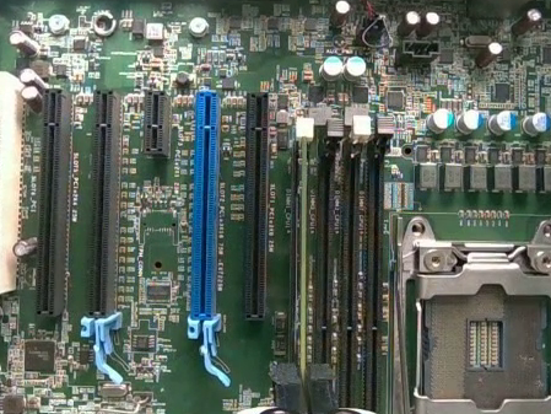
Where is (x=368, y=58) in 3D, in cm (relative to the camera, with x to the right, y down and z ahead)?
(4.0, -6.3, 20.5)

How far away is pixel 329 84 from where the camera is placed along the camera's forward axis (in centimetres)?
20.4

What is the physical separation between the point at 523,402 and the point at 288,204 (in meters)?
0.127

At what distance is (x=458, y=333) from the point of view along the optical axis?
0.200 meters

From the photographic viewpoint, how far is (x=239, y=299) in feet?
0.661

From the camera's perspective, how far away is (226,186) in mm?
202

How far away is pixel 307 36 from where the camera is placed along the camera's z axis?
204 mm

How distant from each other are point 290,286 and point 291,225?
0.025 metres

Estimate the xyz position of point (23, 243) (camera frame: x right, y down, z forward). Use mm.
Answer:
(-99, 14, 190)

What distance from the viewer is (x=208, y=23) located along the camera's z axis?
0.668 ft

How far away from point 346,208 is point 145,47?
10.9 centimetres

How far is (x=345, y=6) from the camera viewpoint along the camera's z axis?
19.2cm

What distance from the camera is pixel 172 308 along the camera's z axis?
201 mm

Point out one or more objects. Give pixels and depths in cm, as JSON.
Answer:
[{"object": "processor socket", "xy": [481, 323], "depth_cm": 20.0}]

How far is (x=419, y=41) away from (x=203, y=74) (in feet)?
0.303
